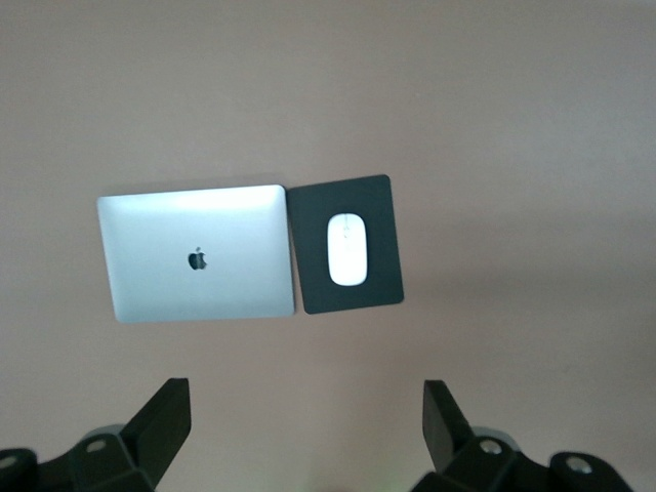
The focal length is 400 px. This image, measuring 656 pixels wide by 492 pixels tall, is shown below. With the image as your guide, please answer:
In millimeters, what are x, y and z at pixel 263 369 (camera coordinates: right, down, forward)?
(-115, 203, 677)

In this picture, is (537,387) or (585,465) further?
(537,387)

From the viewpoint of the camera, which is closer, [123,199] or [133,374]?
[123,199]

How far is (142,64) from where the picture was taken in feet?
1.99

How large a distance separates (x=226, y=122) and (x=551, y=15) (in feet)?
1.66

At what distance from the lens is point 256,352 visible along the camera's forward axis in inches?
26.46

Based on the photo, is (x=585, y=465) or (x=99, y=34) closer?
(x=585, y=465)

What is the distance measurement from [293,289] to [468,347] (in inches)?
12.01

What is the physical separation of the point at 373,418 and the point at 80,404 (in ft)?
1.71

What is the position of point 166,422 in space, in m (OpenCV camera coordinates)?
(-0.054, 0.057, 0.130)

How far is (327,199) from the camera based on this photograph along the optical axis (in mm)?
626

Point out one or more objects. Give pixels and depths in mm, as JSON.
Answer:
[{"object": "mouse", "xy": [347, 249], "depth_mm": 617}]

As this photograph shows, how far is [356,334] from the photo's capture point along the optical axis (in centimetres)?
66.0

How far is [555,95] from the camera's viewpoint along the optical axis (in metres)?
0.59

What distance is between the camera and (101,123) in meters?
0.62

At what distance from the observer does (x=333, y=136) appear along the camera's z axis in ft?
2.00

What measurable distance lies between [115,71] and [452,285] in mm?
627

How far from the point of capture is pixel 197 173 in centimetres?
62.9
